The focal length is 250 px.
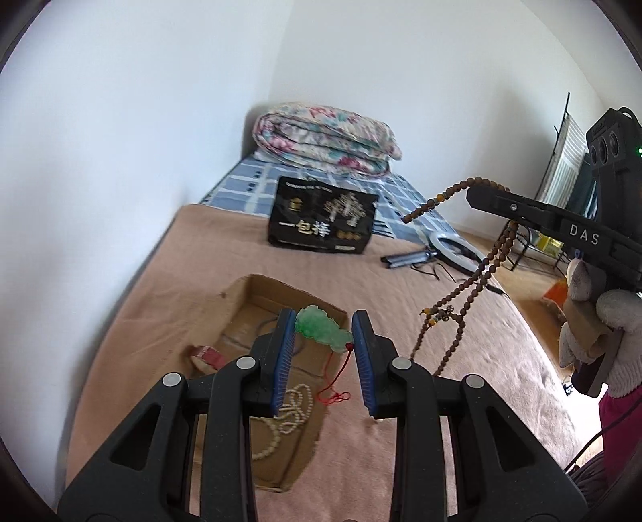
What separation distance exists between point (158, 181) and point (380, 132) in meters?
0.991

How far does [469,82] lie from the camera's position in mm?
1249

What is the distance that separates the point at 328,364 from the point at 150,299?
29.7 cm

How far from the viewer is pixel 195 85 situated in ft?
1.365

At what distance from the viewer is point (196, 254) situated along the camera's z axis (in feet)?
1.464

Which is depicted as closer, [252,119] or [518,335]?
[518,335]

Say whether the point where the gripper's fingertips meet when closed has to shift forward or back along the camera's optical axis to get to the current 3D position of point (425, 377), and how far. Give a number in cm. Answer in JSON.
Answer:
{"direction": "back", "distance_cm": 6.3}

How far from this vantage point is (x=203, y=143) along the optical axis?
1.923 feet

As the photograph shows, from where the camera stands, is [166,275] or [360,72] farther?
[360,72]

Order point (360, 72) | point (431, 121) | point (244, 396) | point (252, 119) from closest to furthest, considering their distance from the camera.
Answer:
point (244, 396)
point (252, 119)
point (360, 72)
point (431, 121)

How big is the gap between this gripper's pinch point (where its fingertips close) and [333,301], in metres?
0.319

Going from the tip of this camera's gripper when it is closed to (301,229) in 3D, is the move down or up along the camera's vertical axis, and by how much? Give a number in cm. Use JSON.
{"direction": "up", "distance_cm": 8.6}

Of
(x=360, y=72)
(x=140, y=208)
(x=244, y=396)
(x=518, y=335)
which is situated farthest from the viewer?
(x=360, y=72)

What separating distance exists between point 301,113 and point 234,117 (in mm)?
327

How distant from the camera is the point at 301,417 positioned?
0.820 feet

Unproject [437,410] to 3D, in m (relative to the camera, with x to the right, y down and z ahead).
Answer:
(0.032, 0.043, 0.053)

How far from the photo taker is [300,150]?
108.4 cm

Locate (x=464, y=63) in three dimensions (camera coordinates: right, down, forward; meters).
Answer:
(1.030, -1.374, 1.165)

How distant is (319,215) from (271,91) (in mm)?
1235

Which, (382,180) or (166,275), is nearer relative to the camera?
(166,275)

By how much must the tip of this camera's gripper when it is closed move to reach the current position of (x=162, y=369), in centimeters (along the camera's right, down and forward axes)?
(-16.8, 8.7, 7.0)

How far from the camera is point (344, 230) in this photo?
0.553 metres

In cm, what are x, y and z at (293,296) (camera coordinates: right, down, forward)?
(-4.2, 6.3, 35.9)

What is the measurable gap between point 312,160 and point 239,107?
43.6 centimetres

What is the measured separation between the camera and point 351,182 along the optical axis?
1137mm

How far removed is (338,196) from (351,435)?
44.4 cm

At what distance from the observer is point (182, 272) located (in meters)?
0.396
